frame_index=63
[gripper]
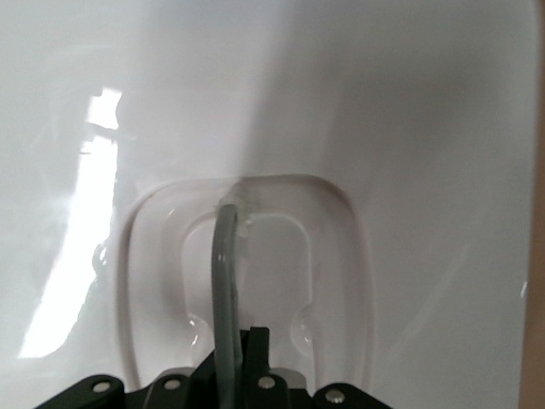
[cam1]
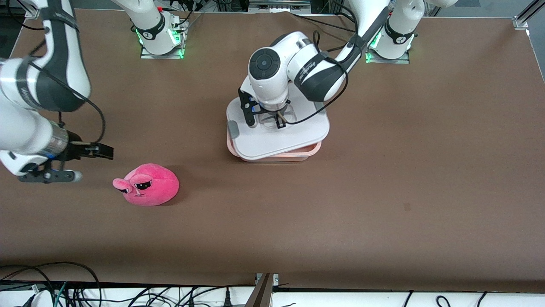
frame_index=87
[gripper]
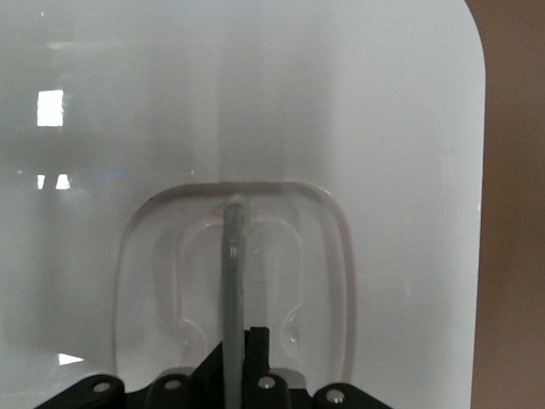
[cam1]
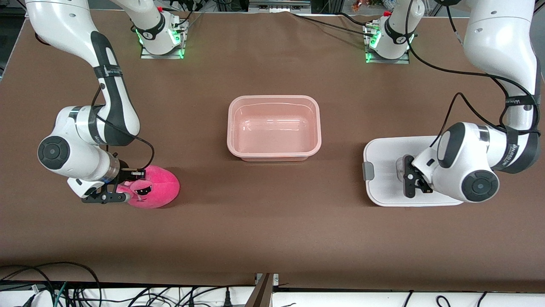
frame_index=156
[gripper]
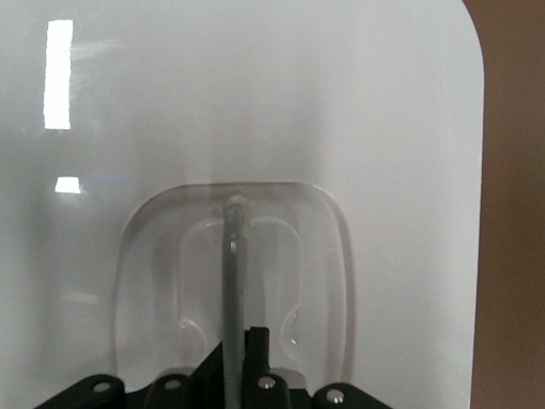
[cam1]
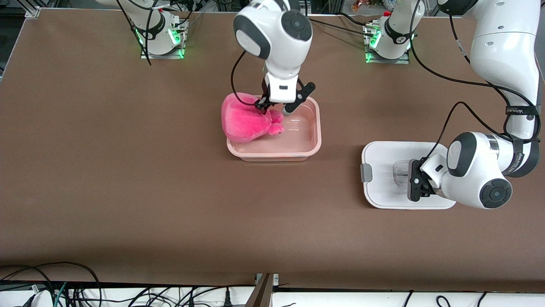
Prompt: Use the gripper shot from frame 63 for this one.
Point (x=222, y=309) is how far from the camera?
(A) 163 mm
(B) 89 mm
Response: (A)

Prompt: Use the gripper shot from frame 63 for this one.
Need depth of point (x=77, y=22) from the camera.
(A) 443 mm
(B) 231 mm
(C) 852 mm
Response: (B)

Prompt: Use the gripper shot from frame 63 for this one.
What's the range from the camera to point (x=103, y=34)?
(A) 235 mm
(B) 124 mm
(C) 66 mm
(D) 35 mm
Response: (A)

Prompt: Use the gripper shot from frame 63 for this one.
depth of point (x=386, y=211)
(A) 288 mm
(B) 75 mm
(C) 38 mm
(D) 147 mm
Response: (A)

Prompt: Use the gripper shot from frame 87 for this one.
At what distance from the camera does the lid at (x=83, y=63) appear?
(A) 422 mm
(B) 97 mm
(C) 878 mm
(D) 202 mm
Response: (D)

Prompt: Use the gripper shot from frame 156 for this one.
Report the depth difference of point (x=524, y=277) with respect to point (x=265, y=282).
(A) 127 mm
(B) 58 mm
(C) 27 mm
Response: (A)

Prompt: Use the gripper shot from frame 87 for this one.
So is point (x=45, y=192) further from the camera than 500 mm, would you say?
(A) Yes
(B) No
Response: (B)

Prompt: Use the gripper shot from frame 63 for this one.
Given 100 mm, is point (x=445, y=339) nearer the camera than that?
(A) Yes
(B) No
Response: (B)

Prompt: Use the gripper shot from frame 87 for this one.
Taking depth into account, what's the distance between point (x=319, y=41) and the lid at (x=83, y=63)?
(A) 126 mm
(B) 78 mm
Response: (A)

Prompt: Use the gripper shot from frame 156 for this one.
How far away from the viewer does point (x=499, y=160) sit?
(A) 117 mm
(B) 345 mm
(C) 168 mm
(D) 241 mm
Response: (B)

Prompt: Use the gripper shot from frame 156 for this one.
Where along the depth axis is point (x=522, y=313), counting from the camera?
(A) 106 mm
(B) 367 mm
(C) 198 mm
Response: (B)

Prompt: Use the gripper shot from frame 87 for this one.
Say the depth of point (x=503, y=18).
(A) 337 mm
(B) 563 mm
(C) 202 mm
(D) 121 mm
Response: (A)

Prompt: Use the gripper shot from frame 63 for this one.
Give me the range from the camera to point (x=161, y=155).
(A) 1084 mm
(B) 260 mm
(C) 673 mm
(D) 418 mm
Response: (B)

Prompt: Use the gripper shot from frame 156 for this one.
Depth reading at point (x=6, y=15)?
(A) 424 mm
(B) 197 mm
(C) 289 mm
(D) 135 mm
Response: (B)

